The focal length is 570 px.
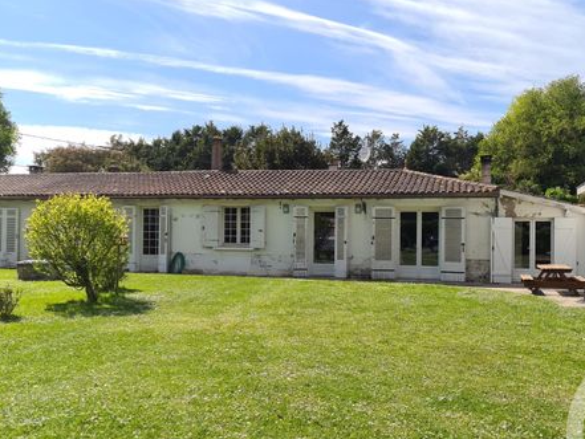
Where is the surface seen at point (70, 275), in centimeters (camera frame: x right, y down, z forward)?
(-459, 116, 1204)

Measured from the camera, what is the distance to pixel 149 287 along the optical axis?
47.9ft

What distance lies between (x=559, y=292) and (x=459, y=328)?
7.09 meters

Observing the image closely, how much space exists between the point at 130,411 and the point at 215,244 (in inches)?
579

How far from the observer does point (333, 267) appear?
18.8 m

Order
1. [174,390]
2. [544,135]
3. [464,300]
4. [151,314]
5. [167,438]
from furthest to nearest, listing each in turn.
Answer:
[544,135] > [464,300] > [151,314] > [174,390] > [167,438]

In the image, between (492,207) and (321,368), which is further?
(492,207)

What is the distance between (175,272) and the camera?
65.2 feet

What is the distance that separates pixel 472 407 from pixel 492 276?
1284cm

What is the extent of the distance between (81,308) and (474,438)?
850 centimetres

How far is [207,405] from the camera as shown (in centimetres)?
524

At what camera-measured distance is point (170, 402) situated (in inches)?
208

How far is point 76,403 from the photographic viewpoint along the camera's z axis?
5.25 meters

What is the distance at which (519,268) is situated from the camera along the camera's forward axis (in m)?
17.6

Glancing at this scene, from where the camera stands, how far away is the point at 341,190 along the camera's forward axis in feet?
62.2

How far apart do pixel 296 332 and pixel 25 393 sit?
4.14m

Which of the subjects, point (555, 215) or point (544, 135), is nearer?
point (555, 215)

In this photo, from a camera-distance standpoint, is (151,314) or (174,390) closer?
(174,390)

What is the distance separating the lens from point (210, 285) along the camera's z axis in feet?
49.2

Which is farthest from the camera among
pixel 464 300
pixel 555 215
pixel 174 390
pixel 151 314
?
pixel 555 215

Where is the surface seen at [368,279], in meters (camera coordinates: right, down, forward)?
(2.42, 1.91, 18.25)

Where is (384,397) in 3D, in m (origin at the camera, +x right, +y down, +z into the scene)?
(0.89, 1.72, 5.51)

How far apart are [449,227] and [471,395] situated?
41.1 ft
